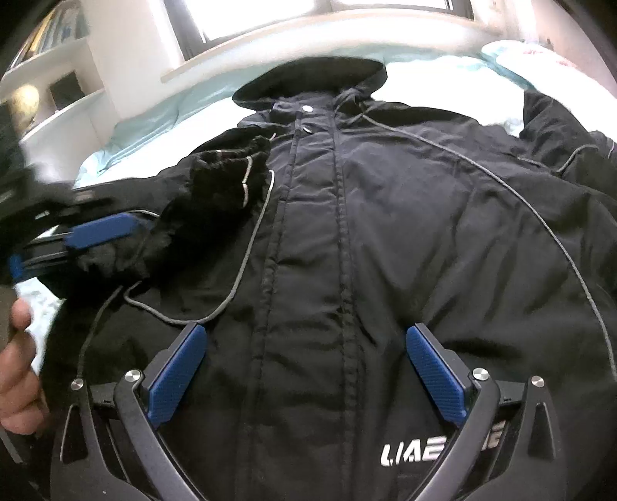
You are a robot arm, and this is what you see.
How much distance separates the camera from the surface at column 325, row 340 in centimetres?
=> 10.1 centimetres.
How much distance separates the camera from the surface at column 158, row 251 in centimetres?
=> 14.0 centimetres.
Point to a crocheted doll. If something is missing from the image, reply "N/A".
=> N/A
Give a pixel on a pale blue bed, and its distance along the optical axis in centimetres. If something is missing from the image, reply "N/A".
=> column 147, row 127, 64.1 centimetres
